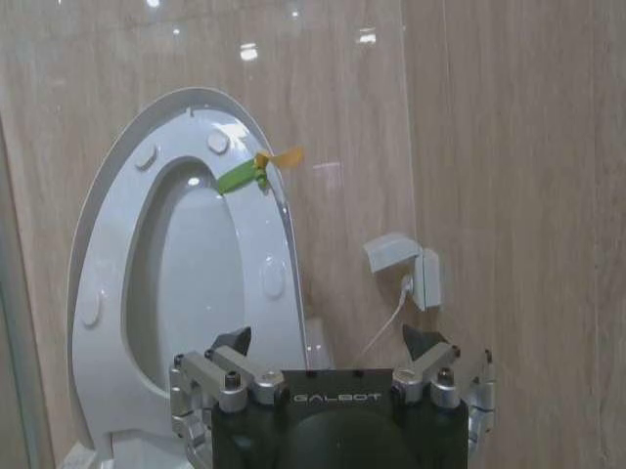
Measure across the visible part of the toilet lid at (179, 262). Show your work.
Real span ≈ 38.1 cm
Edge pixels: (69, 275), (294, 250)
Apparent span = √((294 - 69)² + (275 - 250)²) = 226 px
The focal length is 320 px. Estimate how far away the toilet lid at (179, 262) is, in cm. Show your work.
Depth = focal length × real span / apparent span = 320 × 38.1 / 226 = 53.9 cm
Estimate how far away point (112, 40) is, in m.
0.817
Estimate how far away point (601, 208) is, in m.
0.296
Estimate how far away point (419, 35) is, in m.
0.710
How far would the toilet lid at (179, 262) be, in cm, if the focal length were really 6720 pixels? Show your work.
Depth = focal length × real span / apparent span = 6720 × 38.1 / 226 = 1132.9 cm
